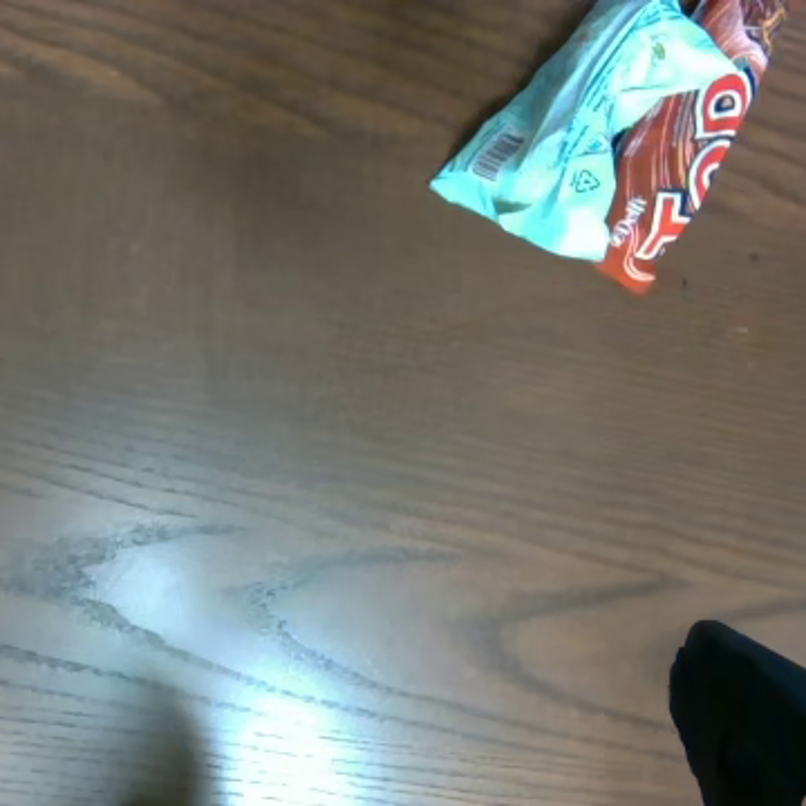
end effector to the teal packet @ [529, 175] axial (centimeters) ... 23
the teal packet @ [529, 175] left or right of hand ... right
